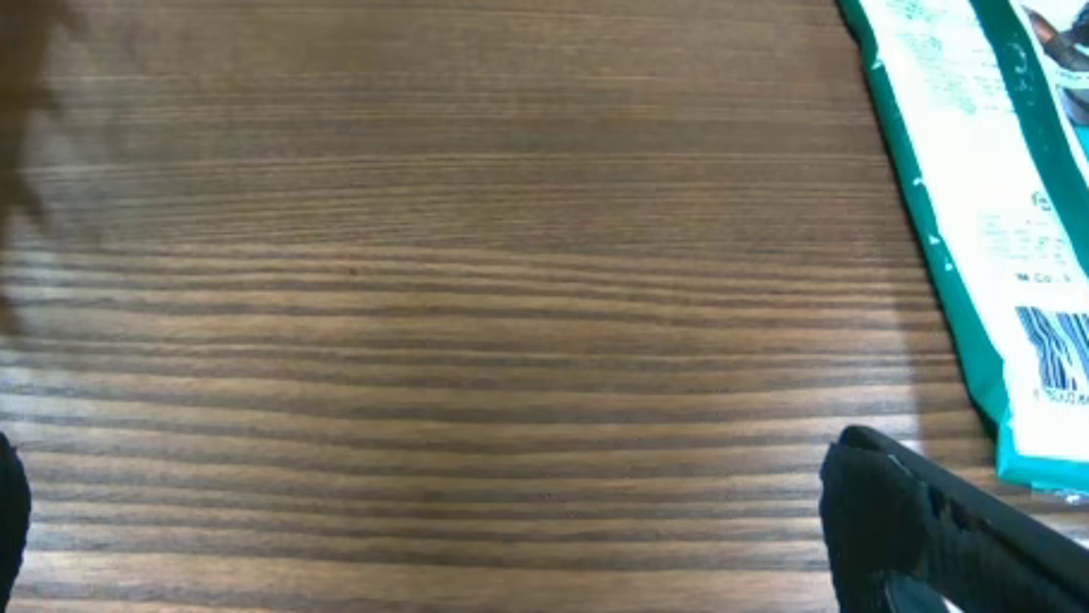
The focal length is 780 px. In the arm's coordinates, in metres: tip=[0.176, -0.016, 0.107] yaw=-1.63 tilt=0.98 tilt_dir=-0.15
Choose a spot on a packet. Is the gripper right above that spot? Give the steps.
Packet: at (1039, 152)
Going straight down, the gripper lands at: (364, 562)
Offset right in the image: about 0.246 m
Offset up in the image: about 0.141 m
Image right, in the arm's axes = (cos(yaw), sin(yaw)) = (cos(-1.63), sin(-1.63)) = (-0.059, -0.998)
Image up, in the arm's axes = (-sin(yaw), cos(yaw)) = (0.998, -0.059)
Move = offset right * image right + offset up * image up = 0.246 * (-0.059, -0.998) + 0.141 * (0.998, -0.059) = (0.126, -0.254) m
Goal = tip + move = (0.176, -0.016) + (0.126, -0.254) = (0.302, -0.270) m
Distance to move = sqrt(0.126^2 + (-0.254)^2) = 0.284 m
Lined up (within 0.02 m)? 0.284 >= 0.02, so no
